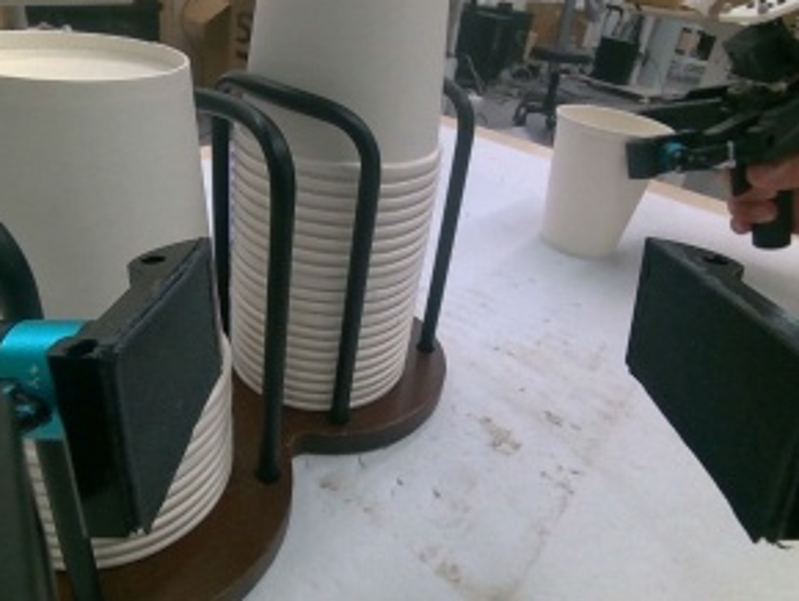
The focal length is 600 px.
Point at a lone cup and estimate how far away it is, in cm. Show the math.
Location: (602, 175)
Endpoints: (594, 258), (614, 108)
Span in pixels = √((614 − 594)² + (258 − 108)²) = 151 px
Real span ≈ 10.5 cm
Depth = focal length × real span / span in pixels = 600 × 10.5 / 151 = 41.7 cm
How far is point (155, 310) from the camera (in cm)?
7.3
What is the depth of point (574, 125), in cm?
38.3
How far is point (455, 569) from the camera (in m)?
0.194
